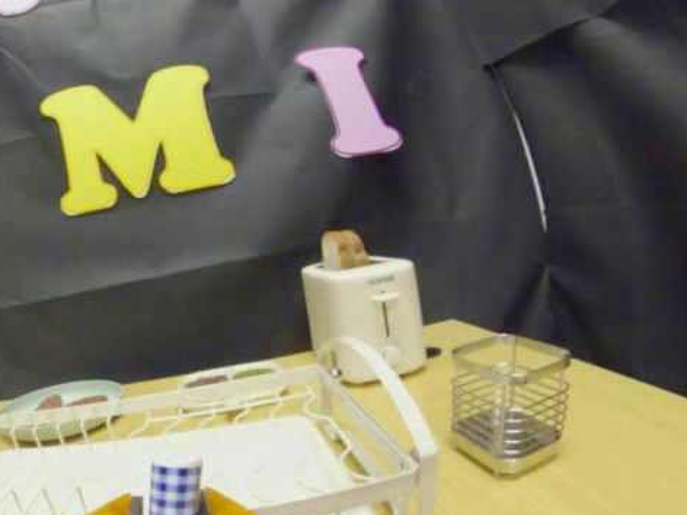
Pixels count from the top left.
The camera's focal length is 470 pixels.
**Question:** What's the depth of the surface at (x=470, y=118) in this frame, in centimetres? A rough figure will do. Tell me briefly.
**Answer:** In this image, the depth of the surface at (x=470, y=118) is roughly 107 centimetres.

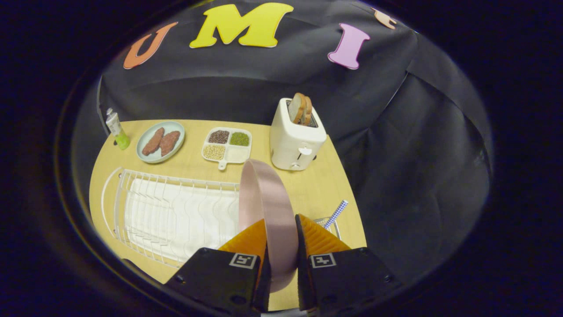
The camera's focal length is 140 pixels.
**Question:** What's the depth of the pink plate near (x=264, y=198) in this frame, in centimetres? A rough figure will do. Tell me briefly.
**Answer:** In this image, the depth of the pink plate near (x=264, y=198) is roughly 11 centimetres.

